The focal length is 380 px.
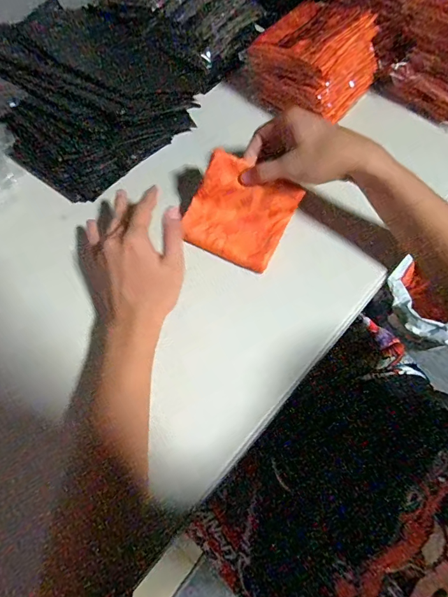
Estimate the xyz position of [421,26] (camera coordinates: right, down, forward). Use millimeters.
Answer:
(250, -345, 486)

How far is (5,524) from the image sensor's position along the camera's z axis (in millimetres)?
346

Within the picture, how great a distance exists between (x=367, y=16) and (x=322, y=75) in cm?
10.7

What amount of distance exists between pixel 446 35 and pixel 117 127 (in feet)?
1.40

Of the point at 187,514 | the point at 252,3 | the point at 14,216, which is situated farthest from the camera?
the point at 252,3

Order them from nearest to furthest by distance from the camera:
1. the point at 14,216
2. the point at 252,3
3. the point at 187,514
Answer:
1. the point at 187,514
2. the point at 14,216
3. the point at 252,3

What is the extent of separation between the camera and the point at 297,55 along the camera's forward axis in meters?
0.48

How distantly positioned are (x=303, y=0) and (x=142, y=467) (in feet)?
2.11

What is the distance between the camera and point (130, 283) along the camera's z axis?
0.38 meters

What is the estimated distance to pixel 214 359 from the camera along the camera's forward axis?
0.43 metres

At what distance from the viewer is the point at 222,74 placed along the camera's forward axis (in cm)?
56.4

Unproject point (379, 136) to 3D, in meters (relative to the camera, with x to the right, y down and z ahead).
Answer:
(0.250, -0.261, 0.615)

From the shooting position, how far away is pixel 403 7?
0.49 metres

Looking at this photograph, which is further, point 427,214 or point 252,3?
point 252,3

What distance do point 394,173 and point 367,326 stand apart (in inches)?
13.17

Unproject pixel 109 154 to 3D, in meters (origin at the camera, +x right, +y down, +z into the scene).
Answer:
(-0.148, -0.185, 0.489)

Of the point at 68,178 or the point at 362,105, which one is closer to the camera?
the point at 68,178

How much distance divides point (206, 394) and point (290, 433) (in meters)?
0.22

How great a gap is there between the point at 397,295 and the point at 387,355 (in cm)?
28.7

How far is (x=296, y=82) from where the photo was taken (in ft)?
1.65

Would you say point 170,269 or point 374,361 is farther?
point 374,361

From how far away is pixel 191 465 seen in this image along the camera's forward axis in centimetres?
37.2

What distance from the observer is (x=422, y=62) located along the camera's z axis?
512 millimetres
